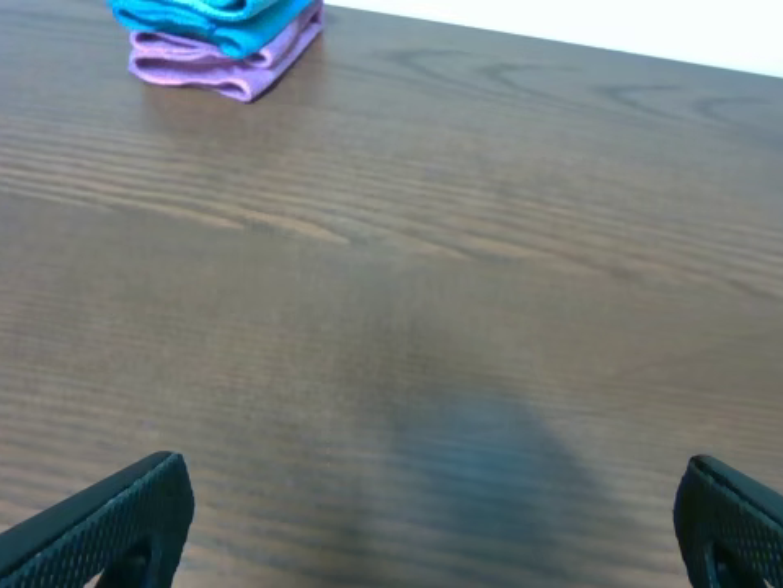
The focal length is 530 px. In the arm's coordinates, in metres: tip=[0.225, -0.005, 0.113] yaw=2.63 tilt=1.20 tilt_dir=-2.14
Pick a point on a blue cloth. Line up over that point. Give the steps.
Blue cloth: pixel (242, 38)
Spot straight below the gripper: below the picture
Gap right in the picture ≈ -0.124 m
Gap up in the picture ≈ 0.348 m
Picture right, in the arm's axes = (cos(yaw), sin(yaw)) = (cos(2.63), sin(2.63)) = (-0.872, 0.490)
Picture up, in the arm's axes = (-sin(yaw), cos(yaw)) = (-0.490, -0.872)
Move = gap right * picture right + gap up * picture up = -0.124 * (-0.872, 0.490) + 0.348 * (-0.490, -0.872) = (-0.062, -0.364) m
Target = tip + move = (0.225, -0.005) + (-0.062, -0.364) = (0.163, -0.369) m
Distance to move = sqrt((-0.062)^2 + (-0.364)^2) = 0.369 m
Already lined up (within 0.02 m)? 0.369 >= 0.02, so no
